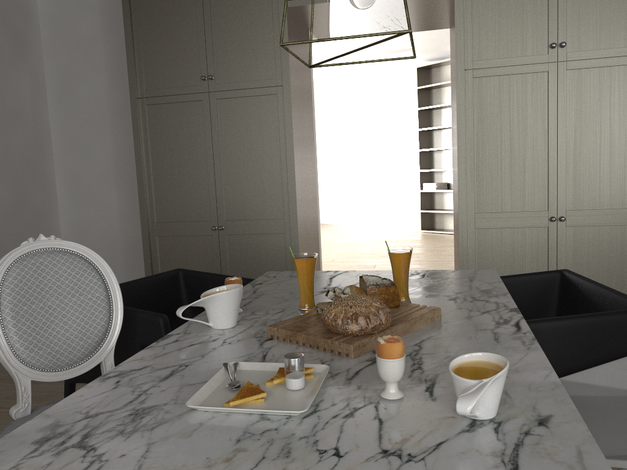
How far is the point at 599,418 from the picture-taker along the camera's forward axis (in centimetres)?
115

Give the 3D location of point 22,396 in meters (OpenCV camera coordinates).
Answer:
(-0.76, 0.42, 1.41)

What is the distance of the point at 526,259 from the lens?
3056 millimetres

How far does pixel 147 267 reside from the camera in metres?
3.55

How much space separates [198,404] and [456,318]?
724mm

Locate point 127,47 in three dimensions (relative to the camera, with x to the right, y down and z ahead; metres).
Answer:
(-1.16, -1.17, 3.39)

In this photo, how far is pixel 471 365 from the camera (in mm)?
858

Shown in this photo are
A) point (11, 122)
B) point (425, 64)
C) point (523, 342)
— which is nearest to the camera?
point (523, 342)

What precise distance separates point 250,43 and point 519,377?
277cm

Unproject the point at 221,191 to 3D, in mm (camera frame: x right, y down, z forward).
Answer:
(-572, -274, 3392)

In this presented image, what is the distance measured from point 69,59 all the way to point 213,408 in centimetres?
395

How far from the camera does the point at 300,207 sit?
3.37 meters

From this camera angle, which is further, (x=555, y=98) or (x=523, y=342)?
(x=555, y=98)

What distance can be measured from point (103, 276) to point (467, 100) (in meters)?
2.22

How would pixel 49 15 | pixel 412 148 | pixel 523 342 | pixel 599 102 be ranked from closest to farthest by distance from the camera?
pixel 523 342, pixel 599 102, pixel 49 15, pixel 412 148

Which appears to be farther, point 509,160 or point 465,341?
point 509,160

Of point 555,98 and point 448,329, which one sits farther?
point 555,98

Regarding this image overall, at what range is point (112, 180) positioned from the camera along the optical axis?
4.12 m

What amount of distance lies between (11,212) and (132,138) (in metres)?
0.98

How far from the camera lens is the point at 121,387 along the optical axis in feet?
3.35

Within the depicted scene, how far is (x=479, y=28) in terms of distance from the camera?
2.96 metres

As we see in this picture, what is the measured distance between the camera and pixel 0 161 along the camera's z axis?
146 inches

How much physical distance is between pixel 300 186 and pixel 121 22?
190cm
